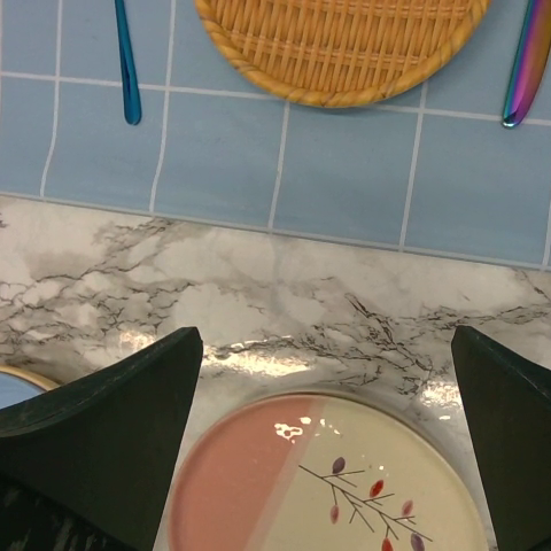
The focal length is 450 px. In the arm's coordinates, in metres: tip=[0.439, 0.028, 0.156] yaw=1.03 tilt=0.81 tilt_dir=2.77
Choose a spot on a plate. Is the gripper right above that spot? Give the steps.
Plate: pixel (297, 471)
Where the gripper would land: (371, 292)
Error right in the image ≈ -0.045 m
Error up in the image ≈ -0.115 m
Image right, in the arm's axes = (cos(yaw), sin(yaw)) = (cos(1.03), sin(1.03)) = (0.515, 0.857)
Image up, in the arm's axes = (-sin(yaw), cos(yaw)) = (-0.857, 0.515)
Move = error right × image right + error up × image up = -0.045 × (0.515, 0.857) + (-0.115) × (-0.857, 0.515) = (0.075, -0.098) m
Target = tip + move = (0.439, 0.028) + (0.075, -0.098) = (0.514, -0.070) m
Distance to move = √(0.075² + (-0.098)²) = 0.123 m
Lined up (within 0.02 m)? 0.123 ≥ 0.02, so no
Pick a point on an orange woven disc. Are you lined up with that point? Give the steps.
Orange woven disc: pixel (315, 52)
Where the gripper would land: (371, 292)
Error right in the image ≈ -0.030 m
Error up in the image ≈ 0.141 m
Image right, in the arm's axes = (cos(yaw), sin(yaw)) = (cos(1.03), sin(1.03)) = (0.515, 0.857)
Image up, in the arm's axes = (-sin(yaw), cos(yaw)) = (-0.857, 0.515)
Move = error right × image right + error up × image up = -0.030 × (0.515, 0.857) + 0.141 × (-0.857, 0.515) = (-0.136, 0.047) m
Target = tip + move = (0.439, 0.028) + (-0.136, 0.047) = (0.303, 0.075) m
Distance to move = √((-0.136)² + 0.047²) = 0.144 m
Lined up (within 0.02 m)? 0.144 ≥ 0.02, so no
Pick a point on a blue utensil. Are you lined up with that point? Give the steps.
Blue utensil: pixel (131, 98)
Where the gripper would land: (371, 292)
Error right in the image ≈ -0.157 m
Error up in the image ≈ 0.128 m
Image right, in the arm's axes = (cos(yaw), sin(yaw)) = (cos(1.03), sin(1.03)) = (0.515, 0.857)
Image up, in the arm's axes = (-sin(yaw), cos(yaw)) = (-0.857, 0.515)
Move = error right × image right + error up × image up = -0.157 × (0.515, 0.857) + 0.128 × (-0.857, 0.515) = (-0.191, -0.069) m
Target = tip + move = (0.439, 0.028) + (-0.191, -0.069) = (0.248, -0.041) m
Distance to move = √((-0.191)² + (-0.069)²) = 0.203 m
Lined up (within 0.02 m)? 0.203 ≥ 0.02, so no
